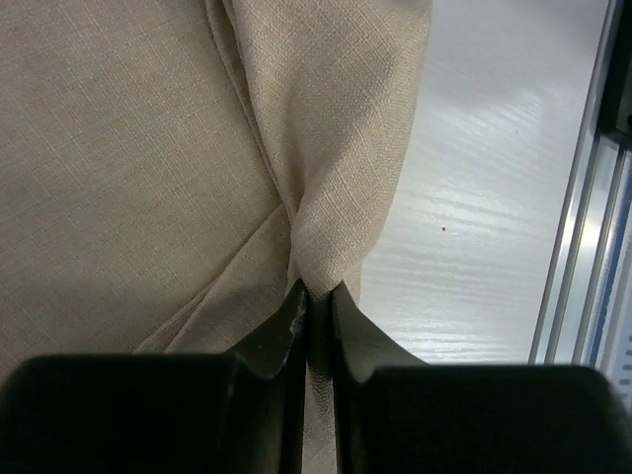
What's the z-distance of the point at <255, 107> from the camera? About 0.132 m
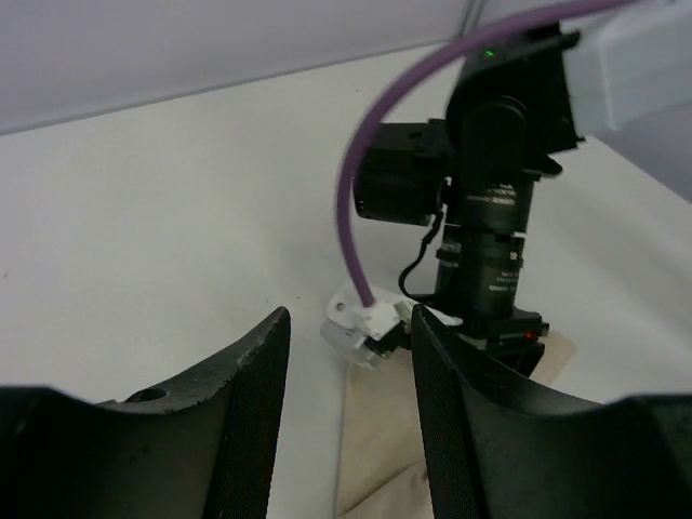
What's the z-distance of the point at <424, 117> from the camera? About 0.646 m
